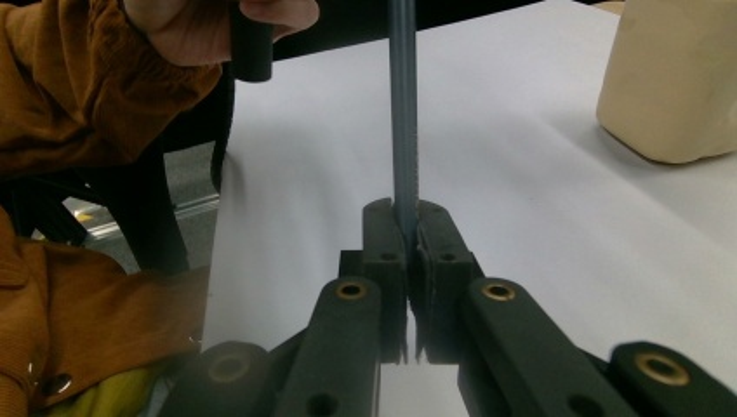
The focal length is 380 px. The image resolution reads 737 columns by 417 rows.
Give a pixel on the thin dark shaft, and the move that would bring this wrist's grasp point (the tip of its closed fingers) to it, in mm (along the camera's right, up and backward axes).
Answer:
(400,105), offset (-1, 33, 24)

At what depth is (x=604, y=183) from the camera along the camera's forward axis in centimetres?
26.0

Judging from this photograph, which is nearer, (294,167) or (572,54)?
(294,167)

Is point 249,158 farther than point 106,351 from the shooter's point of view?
Yes

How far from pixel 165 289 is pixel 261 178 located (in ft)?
0.431

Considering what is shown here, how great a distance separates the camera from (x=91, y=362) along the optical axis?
247 millimetres

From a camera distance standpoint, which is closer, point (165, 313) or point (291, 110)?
point (165, 313)

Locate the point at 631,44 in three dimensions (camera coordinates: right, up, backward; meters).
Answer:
(0.175, 0.109, -0.247)

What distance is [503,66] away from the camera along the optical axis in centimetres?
41.9

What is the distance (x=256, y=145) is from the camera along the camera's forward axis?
376 mm

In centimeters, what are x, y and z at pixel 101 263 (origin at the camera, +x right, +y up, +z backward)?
(-25.5, -5.2, -36.0)

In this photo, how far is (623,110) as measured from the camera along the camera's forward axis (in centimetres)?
27.1

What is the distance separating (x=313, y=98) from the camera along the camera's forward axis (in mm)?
435

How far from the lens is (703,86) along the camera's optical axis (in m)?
0.217

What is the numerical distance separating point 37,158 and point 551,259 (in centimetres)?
39.5

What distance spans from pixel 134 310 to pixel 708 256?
38.5 cm

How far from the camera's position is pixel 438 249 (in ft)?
0.274

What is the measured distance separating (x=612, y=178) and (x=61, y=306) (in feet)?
1.366

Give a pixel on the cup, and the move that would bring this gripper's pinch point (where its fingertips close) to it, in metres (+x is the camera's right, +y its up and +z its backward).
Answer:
(671,79), offset (0.176, 0.087, -0.115)
